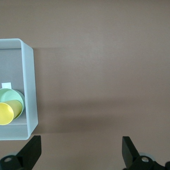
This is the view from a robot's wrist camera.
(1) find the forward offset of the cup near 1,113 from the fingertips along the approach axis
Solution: 28.4 cm.
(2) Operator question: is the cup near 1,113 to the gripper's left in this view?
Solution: Yes.
